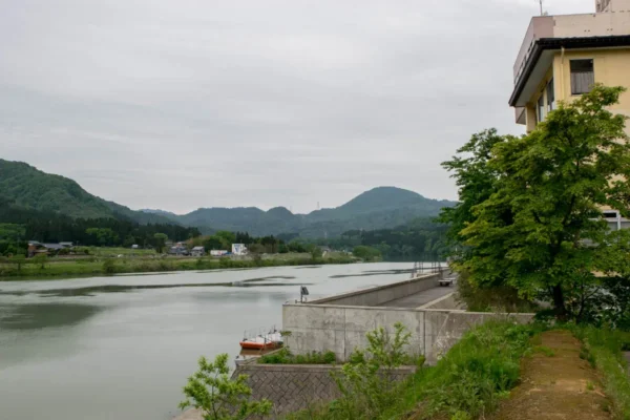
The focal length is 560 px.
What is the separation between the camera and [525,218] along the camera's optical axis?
39.3 feet

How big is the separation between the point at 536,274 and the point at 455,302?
1218cm

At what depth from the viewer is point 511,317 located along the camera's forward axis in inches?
533

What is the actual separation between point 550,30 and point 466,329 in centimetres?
1137

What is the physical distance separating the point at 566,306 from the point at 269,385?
29.4 feet

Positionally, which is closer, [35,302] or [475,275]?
[475,275]

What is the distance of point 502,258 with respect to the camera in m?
13.1

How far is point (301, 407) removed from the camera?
54.3 ft

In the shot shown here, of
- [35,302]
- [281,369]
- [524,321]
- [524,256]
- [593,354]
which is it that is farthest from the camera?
[35,302]

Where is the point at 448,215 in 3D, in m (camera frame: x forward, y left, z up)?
(22.36, -5.31, -0.23)

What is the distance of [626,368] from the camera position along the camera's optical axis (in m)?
8.70

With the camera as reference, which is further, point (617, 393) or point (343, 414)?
point (343, 414)

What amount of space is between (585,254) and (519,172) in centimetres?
224

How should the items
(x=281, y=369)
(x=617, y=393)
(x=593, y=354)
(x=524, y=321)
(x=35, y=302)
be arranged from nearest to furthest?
(x=617, y=393) < (x=593, y=354) < (x=524, y=321) < (x=281, y=369) < (x=35, y=302)

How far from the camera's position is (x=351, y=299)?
22797 millimetres

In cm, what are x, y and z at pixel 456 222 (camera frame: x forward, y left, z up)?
(2166, -543, -46)

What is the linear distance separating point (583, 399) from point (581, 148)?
699cm

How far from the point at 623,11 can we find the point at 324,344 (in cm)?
1546

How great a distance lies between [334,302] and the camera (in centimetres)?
2072

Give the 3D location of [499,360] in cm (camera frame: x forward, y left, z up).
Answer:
(803, -263, -215)

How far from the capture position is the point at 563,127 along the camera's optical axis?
12.3m

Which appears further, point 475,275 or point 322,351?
point 322,351

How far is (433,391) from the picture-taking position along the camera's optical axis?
7625 millimetres
